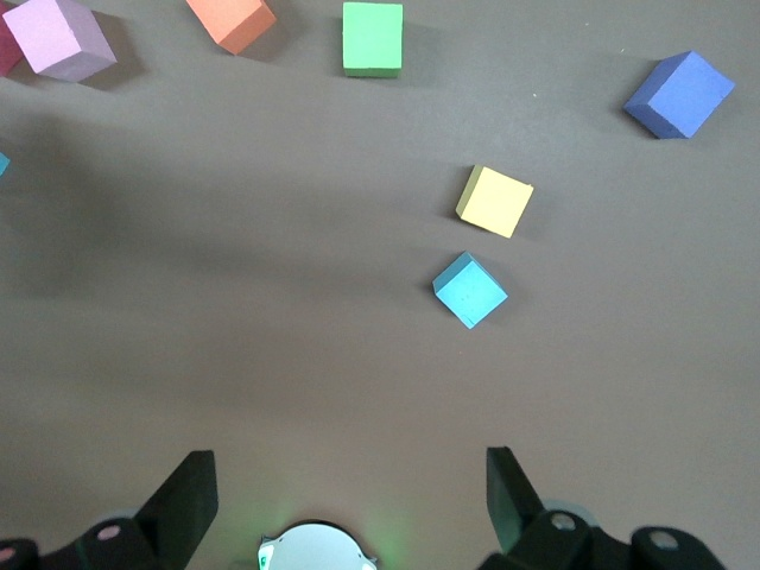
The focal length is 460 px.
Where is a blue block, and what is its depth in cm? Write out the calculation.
Position in the image: (684, 88)
Endpoints: (652, 73), (706, 118)
Size in the image = √((706 − 652)² + (118 − 73)²) = 70 px
True size ≈ 7.3 cm
Distance from the camera = focal length × true size ÷ size in the image = 460 × 7.3 ÷ 70 = 48.0 cm
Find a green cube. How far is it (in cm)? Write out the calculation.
Position in the image: (373, 26)
Endpoints: (343, 39), (401, 39)
Size in the image = 401 − 343 = 58 px
True size ≈ 5.9 cm
Distance from the camera = focal length × true size ÷ size in the image = 460 × 5.9 ÷ 58 = 46.8 cm
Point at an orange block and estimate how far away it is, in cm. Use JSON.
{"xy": [233, 23], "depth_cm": 46.3}
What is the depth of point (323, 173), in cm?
55.9
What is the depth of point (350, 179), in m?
0.559
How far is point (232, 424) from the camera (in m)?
0.666
